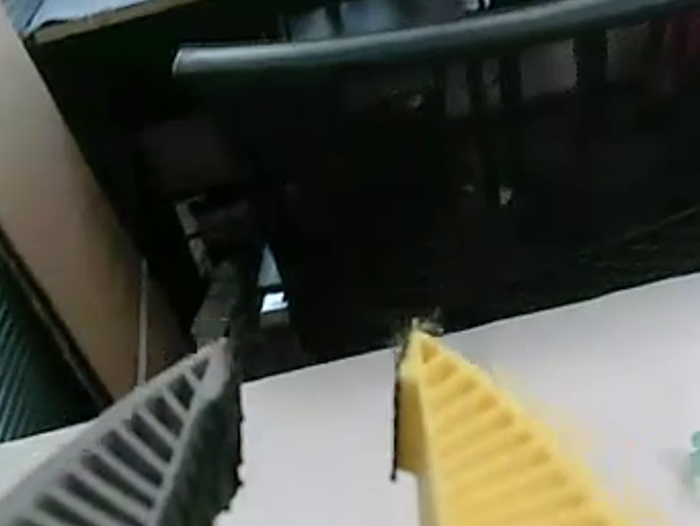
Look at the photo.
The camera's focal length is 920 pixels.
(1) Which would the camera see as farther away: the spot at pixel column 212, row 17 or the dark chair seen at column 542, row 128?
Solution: the spot at pixel column 212, row 17
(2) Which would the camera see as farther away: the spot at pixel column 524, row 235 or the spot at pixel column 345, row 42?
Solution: the spot at pixel column 524, row 235
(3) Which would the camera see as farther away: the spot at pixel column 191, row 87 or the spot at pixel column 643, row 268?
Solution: the spot at pixel column 643, row 268
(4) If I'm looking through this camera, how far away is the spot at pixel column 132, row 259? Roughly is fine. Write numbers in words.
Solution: one hundred forty-four centimetres
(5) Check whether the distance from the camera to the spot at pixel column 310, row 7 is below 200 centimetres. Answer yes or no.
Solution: yes
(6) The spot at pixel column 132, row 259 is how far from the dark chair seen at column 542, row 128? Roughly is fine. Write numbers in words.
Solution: ninety-two centimetres
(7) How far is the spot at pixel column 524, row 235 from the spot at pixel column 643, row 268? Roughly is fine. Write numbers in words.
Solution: eleven centimetres
